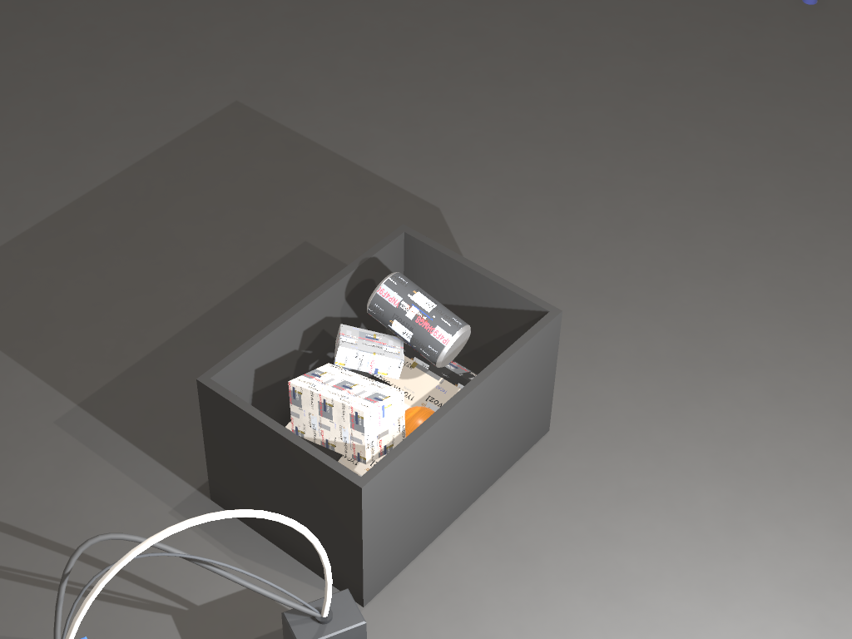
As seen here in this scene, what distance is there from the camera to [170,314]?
7.213ft

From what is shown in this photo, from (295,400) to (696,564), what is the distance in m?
0.54

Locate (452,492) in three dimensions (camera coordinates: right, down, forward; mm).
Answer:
(32, 214, 1882)

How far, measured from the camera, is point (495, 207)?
2.39 metres

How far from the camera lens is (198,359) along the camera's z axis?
6.996 ft

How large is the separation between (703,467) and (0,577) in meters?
0.91

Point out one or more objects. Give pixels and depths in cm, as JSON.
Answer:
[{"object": "can", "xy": [418, 319], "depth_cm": 187.7}]

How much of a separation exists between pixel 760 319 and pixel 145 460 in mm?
905

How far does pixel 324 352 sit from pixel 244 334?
22.9 centimetres

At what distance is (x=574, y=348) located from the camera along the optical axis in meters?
2.17

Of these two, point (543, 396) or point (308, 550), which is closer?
point (308, 550)

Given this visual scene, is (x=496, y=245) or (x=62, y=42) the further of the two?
(x=62, y=42)

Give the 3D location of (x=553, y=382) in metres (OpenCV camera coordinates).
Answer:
(0.166, 0.082, 1.981)

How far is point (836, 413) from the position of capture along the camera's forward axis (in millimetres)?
2082

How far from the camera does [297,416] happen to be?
1.82m

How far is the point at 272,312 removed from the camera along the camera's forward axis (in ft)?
7.24

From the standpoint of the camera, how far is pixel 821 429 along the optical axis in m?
2.06

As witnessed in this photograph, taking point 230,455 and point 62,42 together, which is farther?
point 62,42
